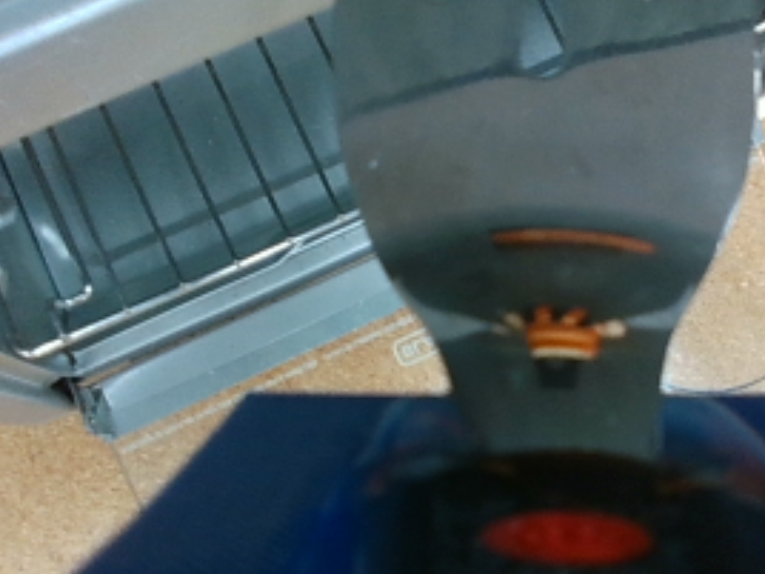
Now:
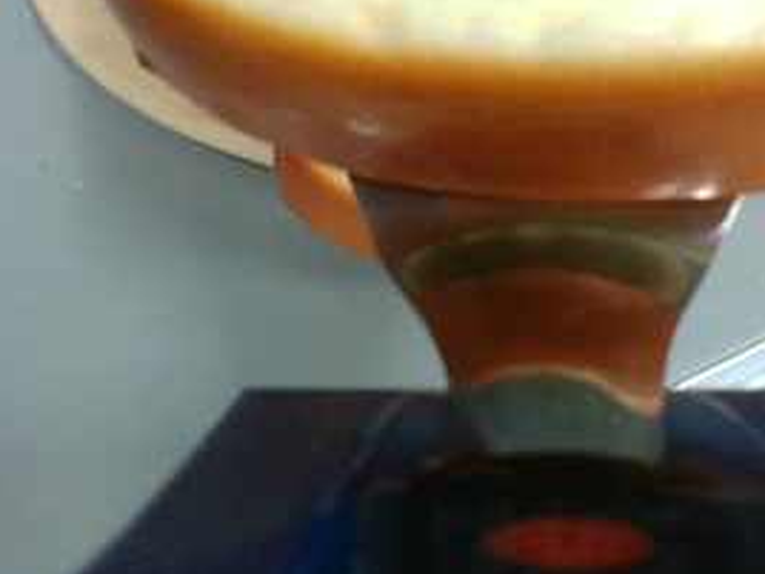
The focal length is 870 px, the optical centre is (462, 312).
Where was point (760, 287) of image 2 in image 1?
out of view
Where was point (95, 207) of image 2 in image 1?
out of view
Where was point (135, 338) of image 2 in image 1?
out of view
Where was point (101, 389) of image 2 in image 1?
out of view
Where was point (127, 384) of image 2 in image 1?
out of view
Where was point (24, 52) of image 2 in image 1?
out of view
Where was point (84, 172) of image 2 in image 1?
out of view
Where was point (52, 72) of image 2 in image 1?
out of view
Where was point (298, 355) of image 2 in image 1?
out of view
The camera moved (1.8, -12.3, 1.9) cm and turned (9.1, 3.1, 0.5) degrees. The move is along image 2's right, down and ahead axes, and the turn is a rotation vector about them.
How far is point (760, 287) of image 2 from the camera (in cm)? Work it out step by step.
Same point in image 1: out of view, so can't triangulate
Estimated depth ≈ 19.5 cm
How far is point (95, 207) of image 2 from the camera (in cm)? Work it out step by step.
Same point in image 1: out of view, so can't triangulate
Estimated depth ≈ 18.9 cm
